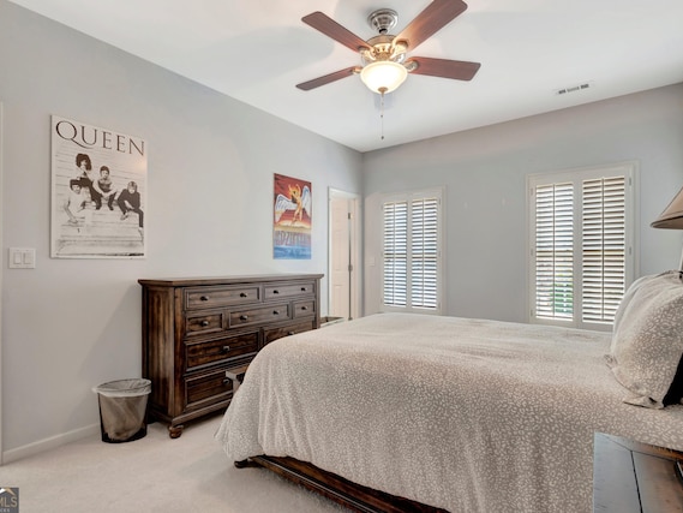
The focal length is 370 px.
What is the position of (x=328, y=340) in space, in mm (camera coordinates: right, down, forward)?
(-73, 443, 1955)

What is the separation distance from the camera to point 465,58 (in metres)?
2.83

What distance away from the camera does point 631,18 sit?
95.7 inches

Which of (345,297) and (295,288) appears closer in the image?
(295,288)

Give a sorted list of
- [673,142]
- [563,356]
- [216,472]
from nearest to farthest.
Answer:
[563,356]
[216,472]
[673,142]

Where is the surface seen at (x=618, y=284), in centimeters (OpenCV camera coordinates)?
(262, 26, 363)

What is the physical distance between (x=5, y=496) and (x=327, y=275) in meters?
3.39

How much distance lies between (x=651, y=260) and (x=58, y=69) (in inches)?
196

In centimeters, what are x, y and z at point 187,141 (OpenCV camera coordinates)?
(-132, -99, 313)

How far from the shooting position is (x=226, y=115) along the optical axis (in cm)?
346

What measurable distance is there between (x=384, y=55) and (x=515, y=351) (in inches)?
73.3

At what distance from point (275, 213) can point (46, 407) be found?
254cm

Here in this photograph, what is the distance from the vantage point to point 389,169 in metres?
5.16

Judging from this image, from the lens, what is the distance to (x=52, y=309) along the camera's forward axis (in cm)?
233

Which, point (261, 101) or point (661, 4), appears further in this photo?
point (261, 101)

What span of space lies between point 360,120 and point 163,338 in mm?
2991

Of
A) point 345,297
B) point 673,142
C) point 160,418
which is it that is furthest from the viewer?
point 345,297

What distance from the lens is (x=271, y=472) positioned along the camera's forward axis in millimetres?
2070

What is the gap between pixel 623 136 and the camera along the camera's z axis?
3629mm

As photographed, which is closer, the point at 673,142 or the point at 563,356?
the point at 563,356

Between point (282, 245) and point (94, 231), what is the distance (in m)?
1.92

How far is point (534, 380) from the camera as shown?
140 cm

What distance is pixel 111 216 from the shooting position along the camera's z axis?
2.62 meters
